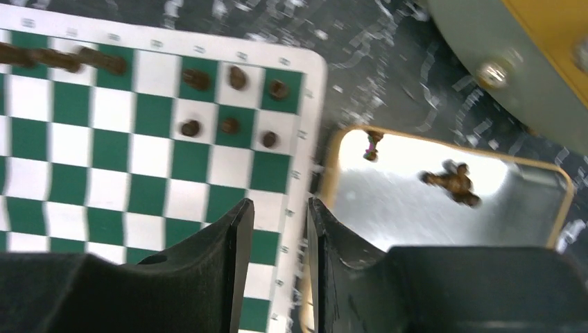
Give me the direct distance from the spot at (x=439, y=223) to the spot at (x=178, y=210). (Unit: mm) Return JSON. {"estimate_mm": 249}
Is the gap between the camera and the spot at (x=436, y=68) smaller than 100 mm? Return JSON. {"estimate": false}
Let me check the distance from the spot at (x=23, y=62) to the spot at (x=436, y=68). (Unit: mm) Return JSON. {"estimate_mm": 355}
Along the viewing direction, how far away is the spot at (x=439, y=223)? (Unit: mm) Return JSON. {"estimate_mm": 287}
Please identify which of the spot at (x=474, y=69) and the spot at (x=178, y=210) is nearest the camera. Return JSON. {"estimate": "spot at (x=474, y=69)"}
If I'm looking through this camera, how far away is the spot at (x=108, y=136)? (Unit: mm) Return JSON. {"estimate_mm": 272}
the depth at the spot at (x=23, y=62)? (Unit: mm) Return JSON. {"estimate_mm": 250}
